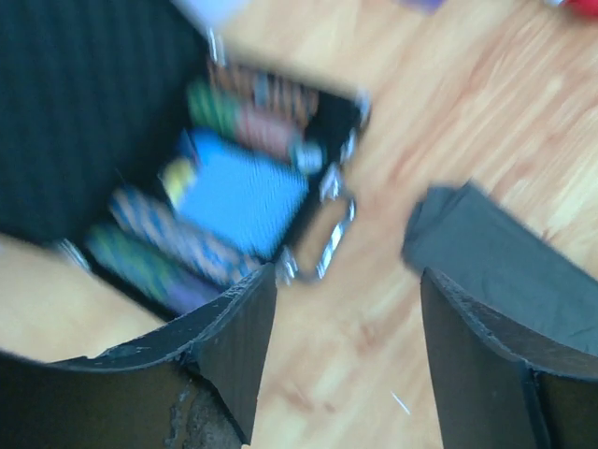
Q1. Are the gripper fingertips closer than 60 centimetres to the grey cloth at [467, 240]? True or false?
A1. true

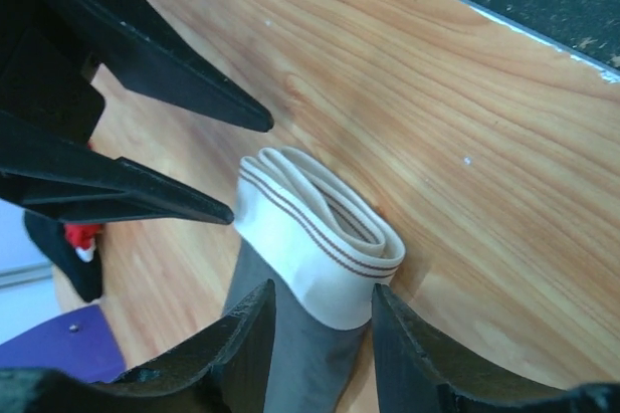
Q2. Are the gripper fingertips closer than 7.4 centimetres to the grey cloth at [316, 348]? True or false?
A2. true

